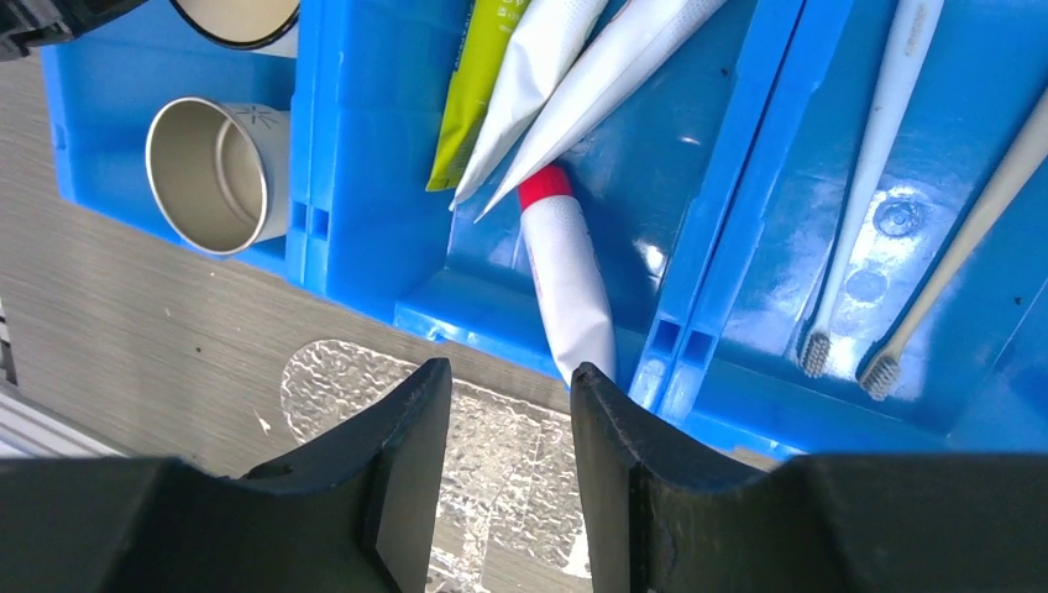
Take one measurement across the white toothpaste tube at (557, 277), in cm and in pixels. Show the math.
True size ~ 2.9 cm
Endpoints: (534, 283), (596, 268)
Size in pixels = sqrt((596 - 534)**2 + (283 - 268)**2) = 64 px
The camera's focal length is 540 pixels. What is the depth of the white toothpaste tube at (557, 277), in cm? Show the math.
Depth = focal length * true size / size in pixels = 540 * 2.9 / 64 = 24.5 cm
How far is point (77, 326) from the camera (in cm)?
48.4
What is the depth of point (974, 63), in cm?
21.4
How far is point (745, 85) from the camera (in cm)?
14.9
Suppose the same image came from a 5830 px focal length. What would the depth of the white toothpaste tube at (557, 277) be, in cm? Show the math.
Depth = focal length * true size / size in pixels = 5830 * 2.9 / 64 = 264.2 cm
